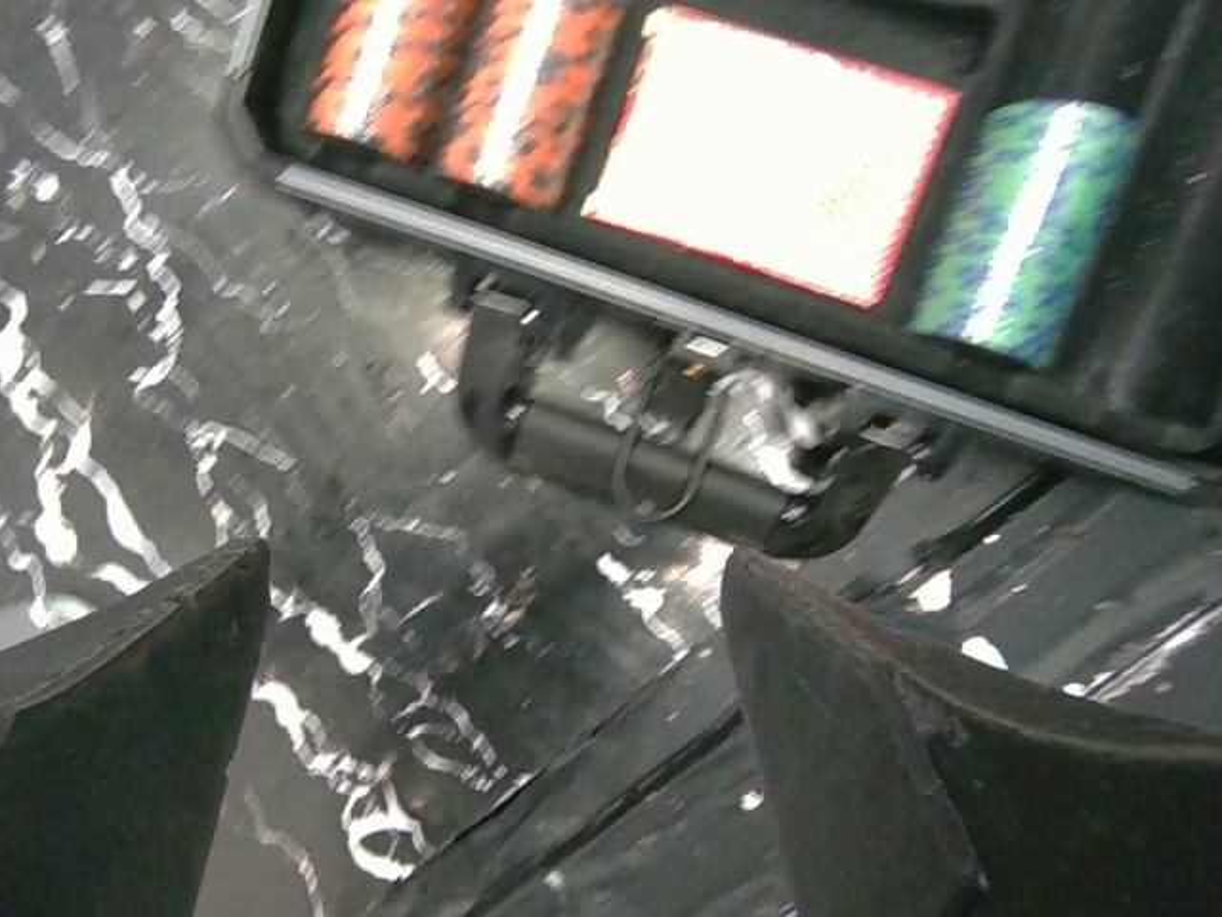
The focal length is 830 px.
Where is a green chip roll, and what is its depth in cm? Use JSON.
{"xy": [1056, 148], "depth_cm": 22.0}
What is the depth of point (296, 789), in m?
0.310
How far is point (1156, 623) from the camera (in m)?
0.269
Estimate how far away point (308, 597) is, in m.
0.304
